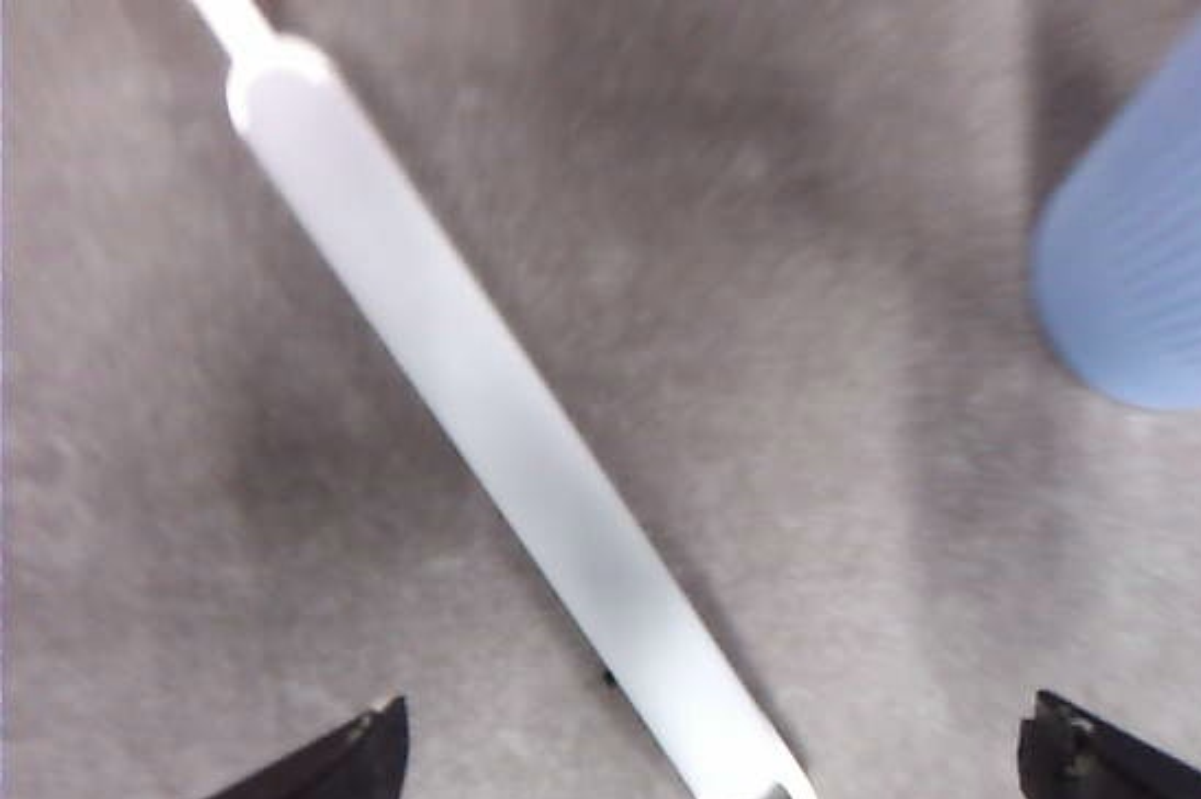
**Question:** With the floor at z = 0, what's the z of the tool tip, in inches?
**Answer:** 2.6 inches

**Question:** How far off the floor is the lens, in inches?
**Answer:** 7.8 inches

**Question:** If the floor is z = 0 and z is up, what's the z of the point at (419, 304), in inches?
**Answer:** 0.9 inches

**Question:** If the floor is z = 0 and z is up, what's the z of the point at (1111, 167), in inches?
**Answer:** 1.5 inches

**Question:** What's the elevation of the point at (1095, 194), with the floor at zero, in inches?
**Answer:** 1.3 inches

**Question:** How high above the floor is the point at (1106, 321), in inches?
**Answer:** 0.9 inches

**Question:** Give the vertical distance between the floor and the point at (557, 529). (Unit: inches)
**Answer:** 0.6 inches

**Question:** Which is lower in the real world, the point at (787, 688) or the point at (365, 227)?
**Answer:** the point at (787, 688)

